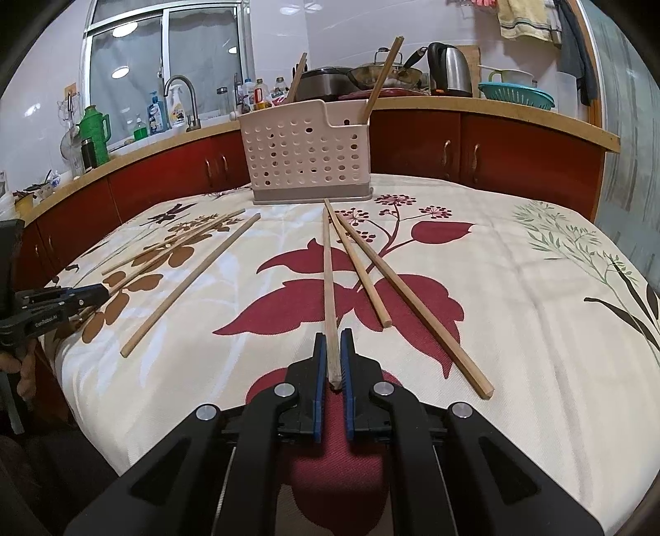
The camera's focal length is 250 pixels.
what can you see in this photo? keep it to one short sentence a gripper over a floral tablecloth with wooden sticks and a plastic basket, and a kitchen counter with a sink tap, kettle, pans and bottles behind.
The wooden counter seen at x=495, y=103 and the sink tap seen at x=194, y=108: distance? approximately 130.5 centimeters
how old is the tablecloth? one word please unknown
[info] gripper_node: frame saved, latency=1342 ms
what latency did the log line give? 1342 ms
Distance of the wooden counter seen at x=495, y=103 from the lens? approximately 37.9 centimeters
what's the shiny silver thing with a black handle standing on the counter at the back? an electric kettle
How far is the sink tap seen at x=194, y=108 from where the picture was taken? approximately 93.9 centimeters
